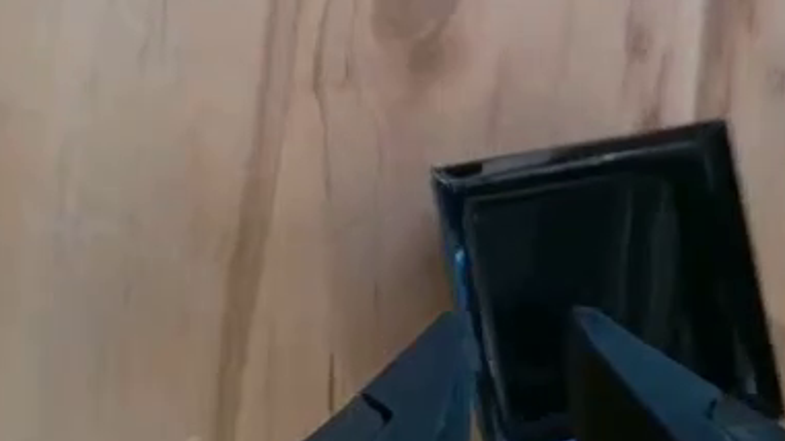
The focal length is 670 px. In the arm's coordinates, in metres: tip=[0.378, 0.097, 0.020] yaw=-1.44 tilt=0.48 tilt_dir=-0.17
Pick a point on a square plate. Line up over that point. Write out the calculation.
Square plate: at (615, 285)
Spot straight below the gripper: (501, 328)
Error right in the image: about 0.024 m
Error up in the image: about 0.008 m
Image right, in the arm's axes = (cos(yaw), sin(yaw)) = (cos(-1.44), sin(-1.44)) = (0.130, -0.991)
Image up, in the arm's axes = (-sin(yaw), cos(yaw)) = (0.991, 0.130)
Move = error right * image right + error up * image up = 0.024 * (0.130, -0.991) + 0.008 * (0.991, 0.130) = (0.011, -0.023) m
New position = tip + move = (0.378, 0.097) + (0.011, -0.023) = (0.389, 0.074) m
Length of the move = sqrt(0.011^2 + (-0.023)^2) = 0.025 m
Lined up before the move (within 0.02 m)? 0.025 >= 0.02, so no
